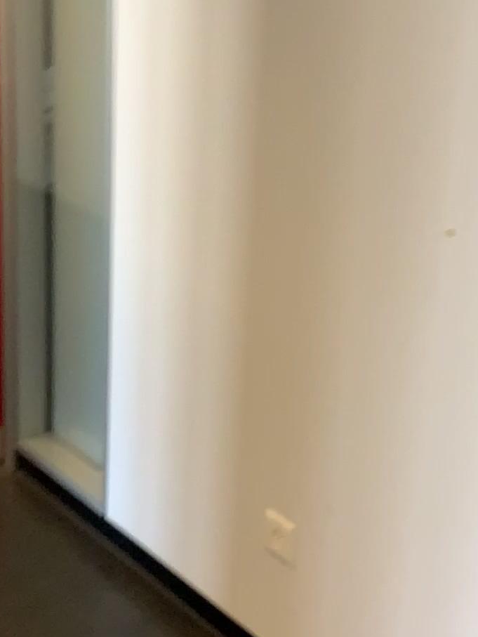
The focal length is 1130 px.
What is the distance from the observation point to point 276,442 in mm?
2245

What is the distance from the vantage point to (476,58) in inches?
65.5

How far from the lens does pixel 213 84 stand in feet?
7.21

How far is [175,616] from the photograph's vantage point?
8.29 feet

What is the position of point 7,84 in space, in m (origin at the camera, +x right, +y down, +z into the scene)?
(-0.58, -0.59, 2.84)

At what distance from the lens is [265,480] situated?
7.54 feet

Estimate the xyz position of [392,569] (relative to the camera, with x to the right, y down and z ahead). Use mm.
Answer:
(274, 449, 2032)

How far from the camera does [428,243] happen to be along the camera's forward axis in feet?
5.94

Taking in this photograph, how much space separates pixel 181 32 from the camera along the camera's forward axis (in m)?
2.26

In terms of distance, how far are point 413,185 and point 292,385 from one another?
53 cm

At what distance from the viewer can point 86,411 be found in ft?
10.1

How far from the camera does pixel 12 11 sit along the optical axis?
2765mm

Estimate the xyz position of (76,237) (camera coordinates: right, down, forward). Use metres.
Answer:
(-0.42, -0.21, 2.91)
